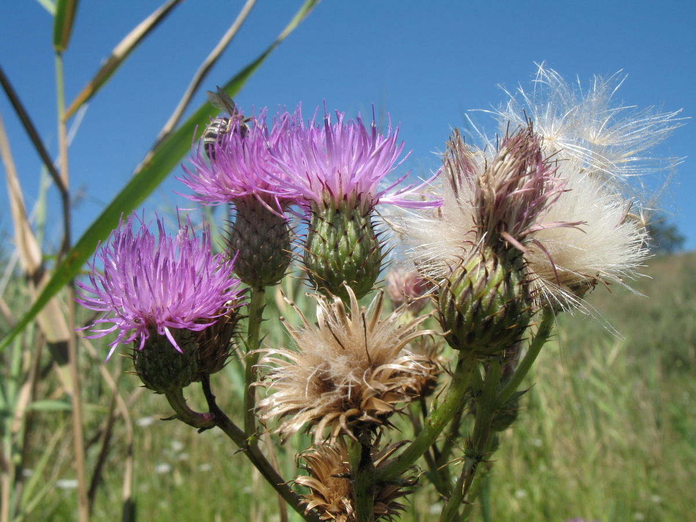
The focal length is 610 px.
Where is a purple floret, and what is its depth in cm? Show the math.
Pixel: (159, 283)
Edges: (78, 292), (235, 278)
Size in the image = sqrt((235 - 78)^2 + (292 - 278)^2) = 158 px
Actual size: about 2.3 cm
Distance = focal length * actual size / size in the image = 610 * 2.3 / 158 = 8.9 cm
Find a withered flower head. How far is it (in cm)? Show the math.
Pixel: (345, 369)
Edges: (258, 406), (430, 332)
Size in the image = sqrt((430 - 258)^2 + (406 - 332)^2) = 187 px
Actual size: about 2.4 cm
Distance = focal length * actual size / size in the image = 610 * 2.4 / 187 = 7.8 cm
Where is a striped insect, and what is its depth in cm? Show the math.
Pixel: (223, 121)
Edges: (213, 159), (229, 94)
Size in the image = sqrt((229 - 213)^2 + (159 - 94)^2) = 67 px
Actual size: about 1.1 cm
Distance = focal length * actual size / size in the image = 610 * 1.1 / 67 = 10.0 cm
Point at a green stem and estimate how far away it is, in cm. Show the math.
Pixel: (253, 361)
Edges: (250, 441), (257, 288)
Size in the image = sqrt((257 - 250)^2 + (441 - 288)^2) = 153 px
Actual size: about 2.4 cm
Distance = focal length * actual size / size in the image = 610 * 2.4 / 153 = 9.6 cm
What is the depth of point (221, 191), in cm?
10.4
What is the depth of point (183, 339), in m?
0.091
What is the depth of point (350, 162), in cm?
9.6
